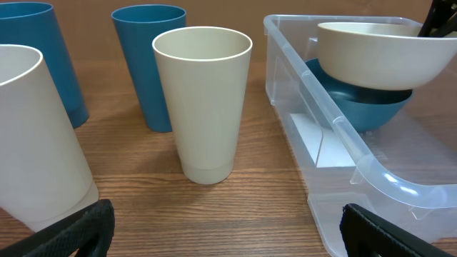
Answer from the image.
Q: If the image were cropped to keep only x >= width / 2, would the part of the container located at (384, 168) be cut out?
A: No
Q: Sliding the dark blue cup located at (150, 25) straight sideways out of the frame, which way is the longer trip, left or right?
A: Right
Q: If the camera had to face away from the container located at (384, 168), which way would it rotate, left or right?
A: Left
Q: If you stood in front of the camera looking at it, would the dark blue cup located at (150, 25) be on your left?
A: No
